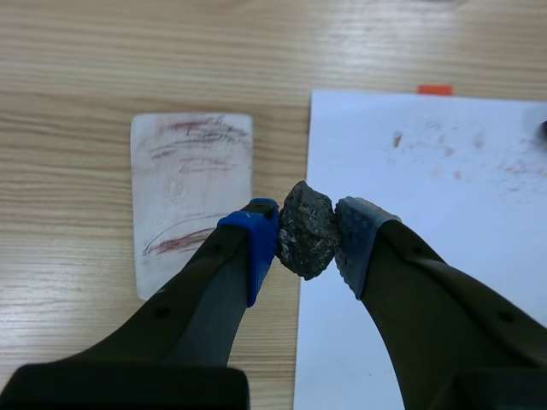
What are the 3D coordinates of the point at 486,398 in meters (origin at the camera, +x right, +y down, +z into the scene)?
(0.030, 0.027, 0.048)

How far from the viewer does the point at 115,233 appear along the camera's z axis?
195 millimetres

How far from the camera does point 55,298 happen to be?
19.9cm

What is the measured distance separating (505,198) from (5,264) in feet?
0.987

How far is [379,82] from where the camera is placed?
191mm

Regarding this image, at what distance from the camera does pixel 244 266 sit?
0.110 metres

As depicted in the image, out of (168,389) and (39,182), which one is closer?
(168,389)

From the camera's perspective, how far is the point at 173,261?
0.183 metres

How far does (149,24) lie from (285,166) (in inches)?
4.20

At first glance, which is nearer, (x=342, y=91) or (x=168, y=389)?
(x=168, y=389)

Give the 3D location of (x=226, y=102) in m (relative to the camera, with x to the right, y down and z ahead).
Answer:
(-0.028, -0.061, 0.188)

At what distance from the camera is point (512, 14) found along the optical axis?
0.619 ft

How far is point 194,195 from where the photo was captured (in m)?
0.179

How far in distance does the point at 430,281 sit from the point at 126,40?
0.190 meters

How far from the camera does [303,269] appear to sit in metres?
0.130

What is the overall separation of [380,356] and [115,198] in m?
0.188

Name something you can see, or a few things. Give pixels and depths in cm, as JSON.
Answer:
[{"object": "dark mineral", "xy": [307, 229], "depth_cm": 12.1}, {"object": "streak plate", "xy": [192, 201], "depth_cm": 18.0}]

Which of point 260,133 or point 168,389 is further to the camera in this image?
point 260,133
